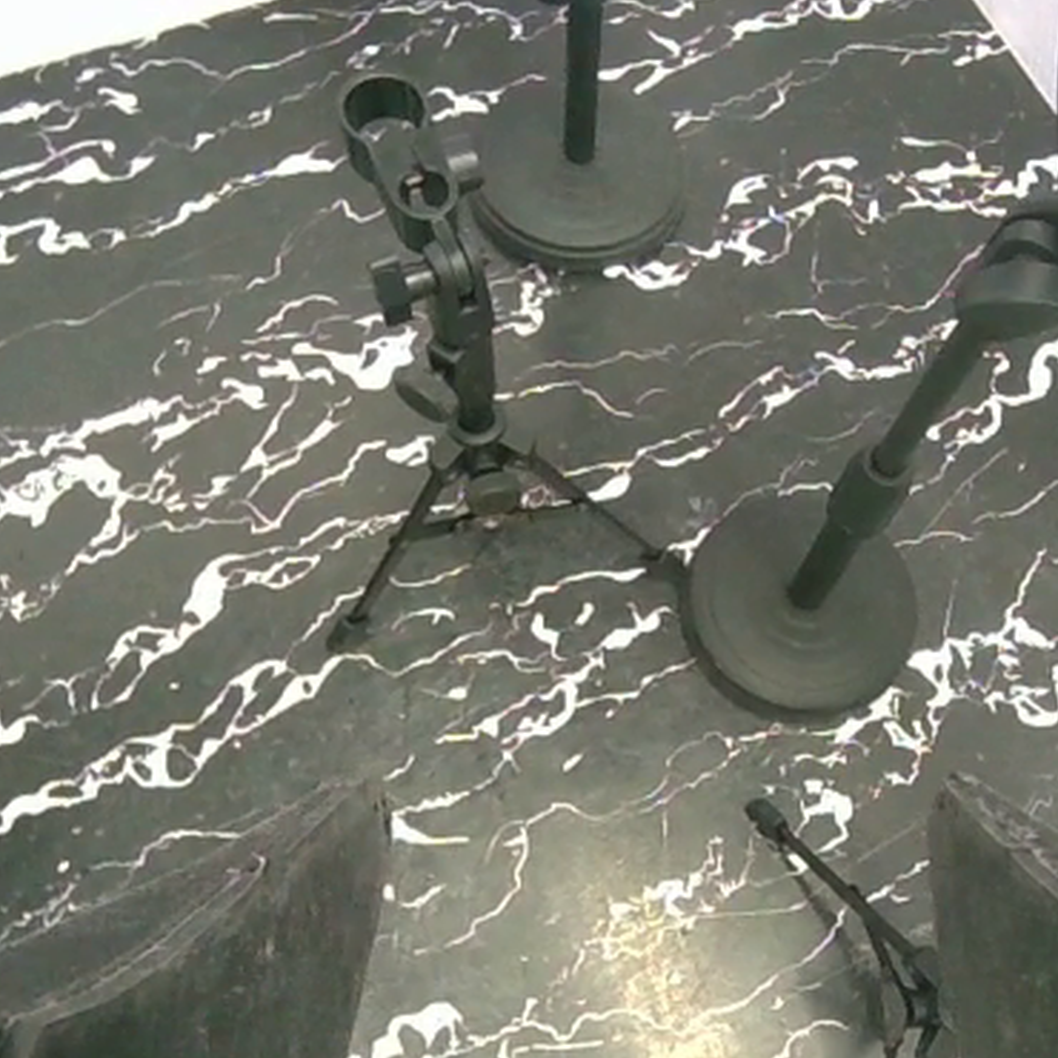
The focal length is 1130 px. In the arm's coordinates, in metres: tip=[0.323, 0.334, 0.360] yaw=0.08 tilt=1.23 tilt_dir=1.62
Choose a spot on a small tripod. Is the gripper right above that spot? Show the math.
Small tripod: at (398, 155)
Where the gripper would land: (580, 990)
Error right in the picture ~ -0.070 m
Error up in the picture ~ 0.228 m
Picture right, in the arm's axes = (cos(yaw), sin(yaw)) = (cos(0.08), sin(0.08)) = (0.997, 0.080)
Picture up, in the arm's axes = (-sin(yaw), cos(yaw)) = (-0.080, 0.997)
Move = error right * picture right + error up * picture up = -0.070 * (0.997, 0.080) + 0.228 * (-0.080, 0.997) = (-0.088, 0.222) m
New position = tip + move = (0.323, 0.334) + (-0.088, 0.222) = (0.235, 0.556) m
Distance to move = sqrt((-0.088)**2 + 0.222**2) = 0.239 m
Lined up (within 0.02 m)? 0.239 >= 0.02, so no
